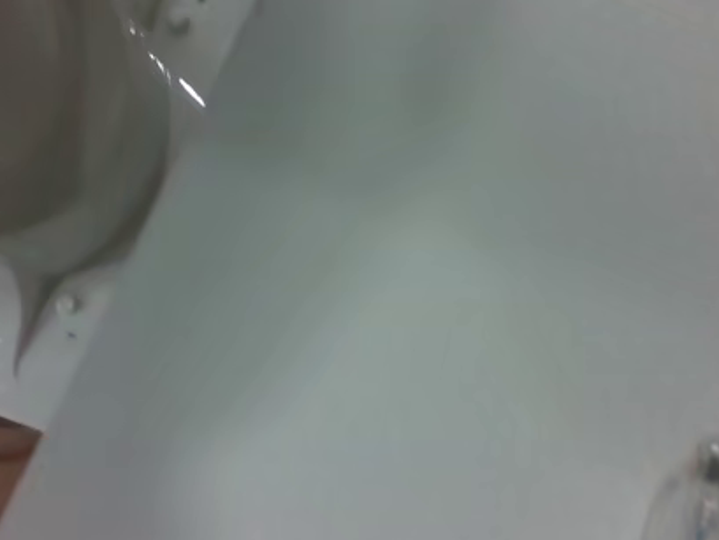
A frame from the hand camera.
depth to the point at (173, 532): 21.5 cm
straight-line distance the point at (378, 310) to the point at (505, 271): 2.7 cm
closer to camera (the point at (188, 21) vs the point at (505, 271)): The point at (505, 271)
